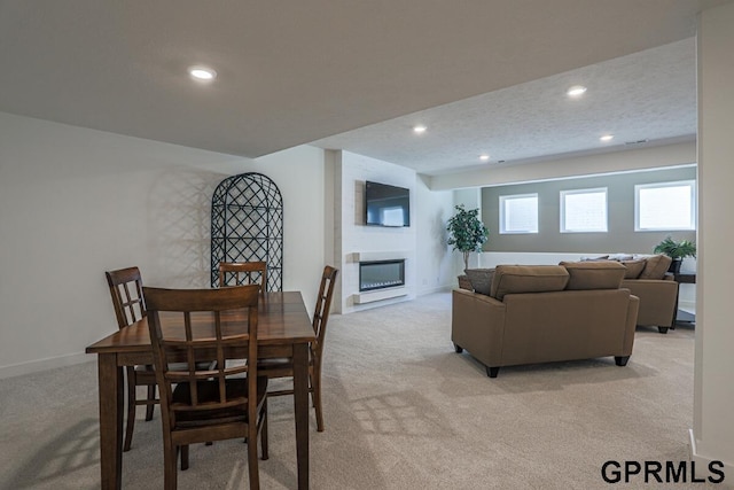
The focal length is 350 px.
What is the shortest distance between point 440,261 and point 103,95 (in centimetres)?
659

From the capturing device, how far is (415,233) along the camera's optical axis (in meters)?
6.93

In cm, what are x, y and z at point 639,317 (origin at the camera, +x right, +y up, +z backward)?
(326, -87, -423)

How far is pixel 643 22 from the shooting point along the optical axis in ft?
5.62

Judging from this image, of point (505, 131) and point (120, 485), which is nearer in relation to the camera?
point (120, 485)

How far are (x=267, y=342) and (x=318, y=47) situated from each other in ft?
5.03

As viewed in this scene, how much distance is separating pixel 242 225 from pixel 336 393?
8.39 feet

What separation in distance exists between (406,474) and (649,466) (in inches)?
48.0

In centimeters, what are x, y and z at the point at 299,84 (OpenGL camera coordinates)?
(-45, 107, -235)

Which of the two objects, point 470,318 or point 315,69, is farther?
point 470,318

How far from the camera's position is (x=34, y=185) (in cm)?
305

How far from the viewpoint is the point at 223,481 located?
164cm

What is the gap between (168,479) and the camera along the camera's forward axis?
1320 millimetres

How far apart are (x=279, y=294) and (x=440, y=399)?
1388mm

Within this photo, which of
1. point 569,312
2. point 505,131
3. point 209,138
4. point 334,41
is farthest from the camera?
point 505,131

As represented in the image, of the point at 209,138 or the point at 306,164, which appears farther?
the point at 306,164

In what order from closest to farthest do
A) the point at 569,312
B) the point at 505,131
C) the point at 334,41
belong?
1. the point at 334,41
2. the point at 569,312
3. the point at 505,131

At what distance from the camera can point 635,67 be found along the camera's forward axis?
112 inches

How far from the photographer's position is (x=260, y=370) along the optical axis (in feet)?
5.82

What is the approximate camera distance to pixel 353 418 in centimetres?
221

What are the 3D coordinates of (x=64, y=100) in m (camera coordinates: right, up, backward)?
(-2.25, 1.08, -2.62)

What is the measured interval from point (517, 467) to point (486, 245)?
6.94 m

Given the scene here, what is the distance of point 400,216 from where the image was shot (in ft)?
20.9
